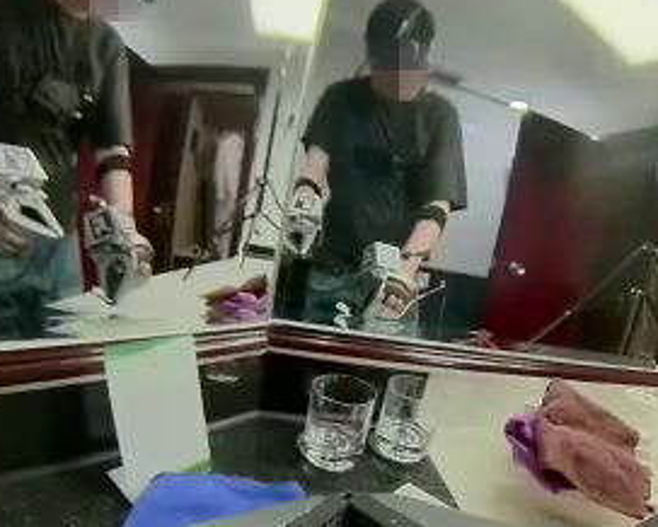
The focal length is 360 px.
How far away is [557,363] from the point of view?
1.707ft

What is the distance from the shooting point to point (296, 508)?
90 mm

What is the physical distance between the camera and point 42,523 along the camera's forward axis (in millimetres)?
213

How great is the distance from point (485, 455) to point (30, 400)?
0.545 m

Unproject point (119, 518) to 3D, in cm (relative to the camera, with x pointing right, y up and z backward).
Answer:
(-18.6, -21.7, -24.7)

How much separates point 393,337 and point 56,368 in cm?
39.6

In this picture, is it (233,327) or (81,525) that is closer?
(81,525)

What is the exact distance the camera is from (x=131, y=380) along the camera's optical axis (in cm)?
28.9

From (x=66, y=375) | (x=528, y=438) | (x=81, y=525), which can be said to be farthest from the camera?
(x=528, y=438)

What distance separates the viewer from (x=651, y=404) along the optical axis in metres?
0.461

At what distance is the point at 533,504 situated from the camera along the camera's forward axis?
0.343 metres

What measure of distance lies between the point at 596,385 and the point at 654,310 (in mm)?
529

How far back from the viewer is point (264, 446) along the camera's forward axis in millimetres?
405

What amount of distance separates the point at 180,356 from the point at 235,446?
14.3 centimetres

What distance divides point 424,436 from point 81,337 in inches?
15.88

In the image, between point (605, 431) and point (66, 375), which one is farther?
point (605, 431)

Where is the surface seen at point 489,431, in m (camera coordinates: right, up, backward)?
(0.257, -0.264, -0.509)

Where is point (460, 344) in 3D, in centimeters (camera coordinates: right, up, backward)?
(19.2, -11.6, -49.9)

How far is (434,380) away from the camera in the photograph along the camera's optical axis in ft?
1.625

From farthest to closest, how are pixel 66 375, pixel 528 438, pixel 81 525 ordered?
pixel 528 438, pixel 66 375, pixel 81 525

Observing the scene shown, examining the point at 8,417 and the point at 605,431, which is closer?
the point at 8,417

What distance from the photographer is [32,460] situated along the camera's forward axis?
10.46 inches

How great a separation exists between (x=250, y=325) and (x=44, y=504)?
0.292 m
